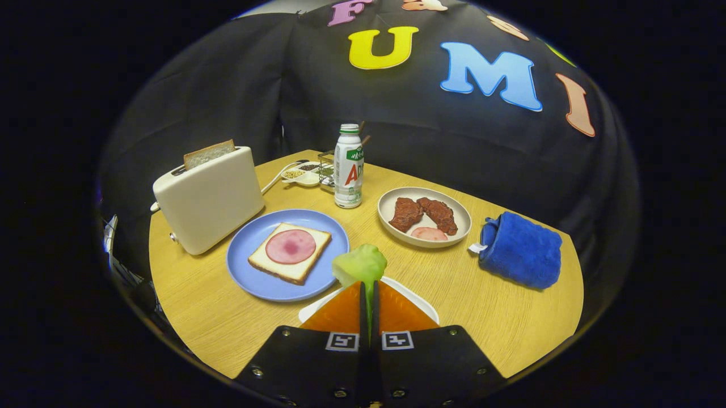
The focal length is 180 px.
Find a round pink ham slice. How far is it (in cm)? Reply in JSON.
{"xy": [290, 246], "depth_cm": 26.3}
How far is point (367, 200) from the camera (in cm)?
45.6
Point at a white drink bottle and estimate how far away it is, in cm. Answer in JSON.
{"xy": [348, 166], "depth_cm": 36.2}
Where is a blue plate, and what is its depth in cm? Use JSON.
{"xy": [249, 277], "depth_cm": 21.2}
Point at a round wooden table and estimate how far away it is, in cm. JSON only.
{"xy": [488, 306], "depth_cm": 18.8}
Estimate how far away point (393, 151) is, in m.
0.648
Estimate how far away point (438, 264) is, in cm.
27.6
